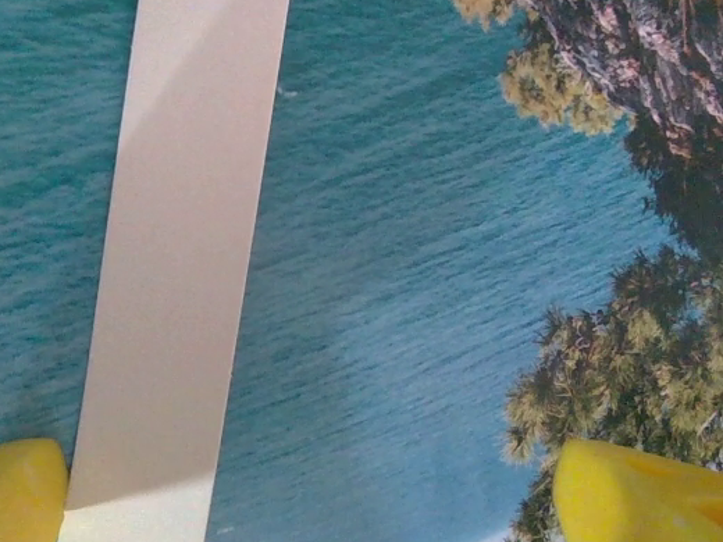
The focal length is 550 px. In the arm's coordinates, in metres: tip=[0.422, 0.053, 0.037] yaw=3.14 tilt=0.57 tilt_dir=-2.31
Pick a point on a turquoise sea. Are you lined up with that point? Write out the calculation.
Turquoise sea: at (426, 220)
Spot straight below the gripper: (265, 429)
Offset right in the picture ≈ 0.039 m
Offset up in the picture ≈ 0.044 m
Picture right, in the arm's axes = (cos(yaw), sin(yaw)) = (cos(3.14), sin(3.14)) = (-1.000, 0.002)
Picture up, in the arm's axes = (-sin(yaw), cos(yaw)) = (-0.002, -1.000)
Move = offset right · picture right + offset up · picture up = 0.039 · (-1.000, 0.002) + 0.044 · (-0.002, -1.000) = (-0.039, -0.044) m
New position = tip + move = (0.422, 0.053) + (-0.039, -0.044) = (0.383, 0.009) m
Distance to move = √((-0.039)² + (-0.044)²) = 0.059 m
Lined up (within 0.02 m)? 0.059 ≥ 0.02, so no
